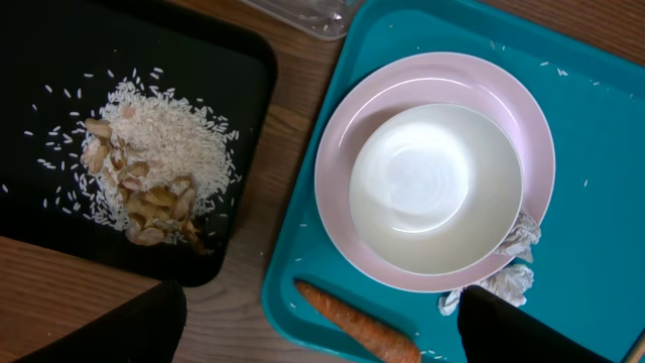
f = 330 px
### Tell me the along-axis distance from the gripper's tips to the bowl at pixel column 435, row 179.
Something like 16.9 centimeters.

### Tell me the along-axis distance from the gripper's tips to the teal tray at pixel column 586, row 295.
Something like 14.8 centimeters.

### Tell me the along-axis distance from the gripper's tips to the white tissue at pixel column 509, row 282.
Something like 12.6 centimeters.

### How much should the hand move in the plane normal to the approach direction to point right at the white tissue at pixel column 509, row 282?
You'd move 14.8 centimeters right and 11.3 centimeters down.

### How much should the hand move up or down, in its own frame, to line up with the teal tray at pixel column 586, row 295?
It's 14.9 centimeters down.

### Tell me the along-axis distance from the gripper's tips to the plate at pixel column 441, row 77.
Something like 18.5 centimeters.

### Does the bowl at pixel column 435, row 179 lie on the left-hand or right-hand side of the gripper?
From what I can see, right.

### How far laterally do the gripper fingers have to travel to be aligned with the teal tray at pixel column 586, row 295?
Roughly 23.7 centimeters right.

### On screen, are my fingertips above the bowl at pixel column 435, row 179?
No.

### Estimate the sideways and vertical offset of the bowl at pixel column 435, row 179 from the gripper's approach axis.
Shift 9.1 centimeters right and 4.3 centimeters down.

